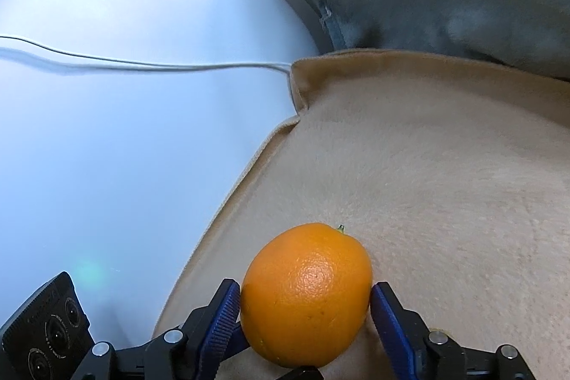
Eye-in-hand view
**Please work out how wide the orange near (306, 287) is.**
The orange near (306, 287): about 57 mm.

